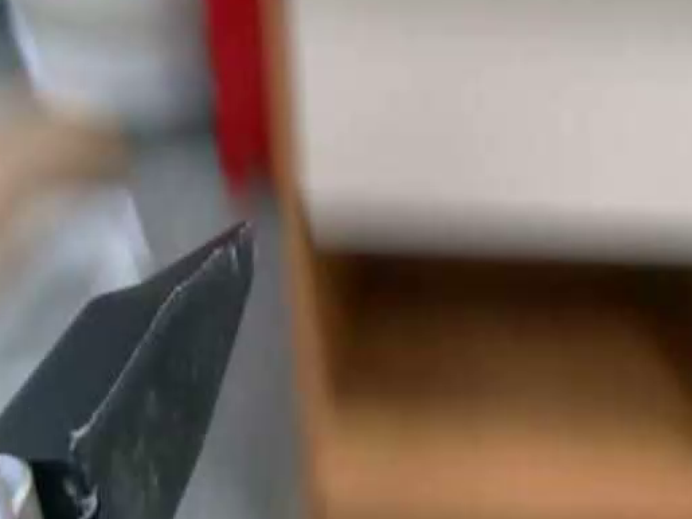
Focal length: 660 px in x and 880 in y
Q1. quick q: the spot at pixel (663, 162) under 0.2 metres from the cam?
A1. no

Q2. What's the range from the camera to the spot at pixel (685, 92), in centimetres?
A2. 34.7 centimetres

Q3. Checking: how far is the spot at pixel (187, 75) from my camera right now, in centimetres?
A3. 104.7 centimetres

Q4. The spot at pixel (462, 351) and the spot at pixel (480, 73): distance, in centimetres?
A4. 33.0 centimetres

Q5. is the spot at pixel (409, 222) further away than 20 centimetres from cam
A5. yes

